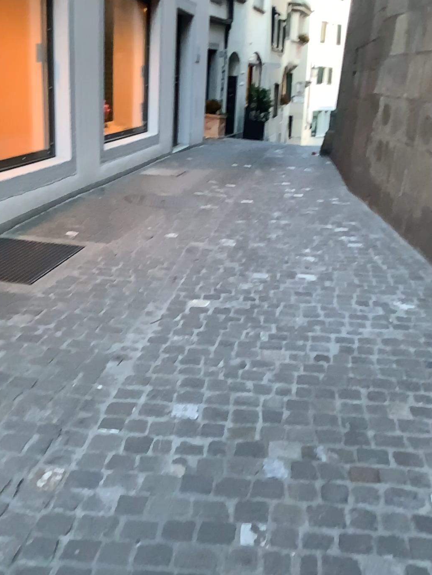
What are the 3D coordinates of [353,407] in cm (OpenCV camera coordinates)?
(51, 44, 247)

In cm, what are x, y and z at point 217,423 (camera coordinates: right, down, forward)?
(1, 48, 236)

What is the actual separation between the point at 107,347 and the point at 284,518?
1.33m

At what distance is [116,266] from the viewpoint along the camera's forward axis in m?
4.08

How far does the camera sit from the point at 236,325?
126 inches

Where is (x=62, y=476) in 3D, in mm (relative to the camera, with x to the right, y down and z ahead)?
(-467, 579, 2044)

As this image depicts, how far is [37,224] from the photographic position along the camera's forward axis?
195 inches

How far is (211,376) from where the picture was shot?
2711mm

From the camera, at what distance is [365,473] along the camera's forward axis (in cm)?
207

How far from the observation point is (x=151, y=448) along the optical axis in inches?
86.8

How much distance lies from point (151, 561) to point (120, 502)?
0.90 feet

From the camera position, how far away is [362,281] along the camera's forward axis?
12.8ft

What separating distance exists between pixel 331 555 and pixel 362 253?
3013mm

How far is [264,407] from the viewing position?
2.47 meters

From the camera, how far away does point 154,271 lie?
157 inches
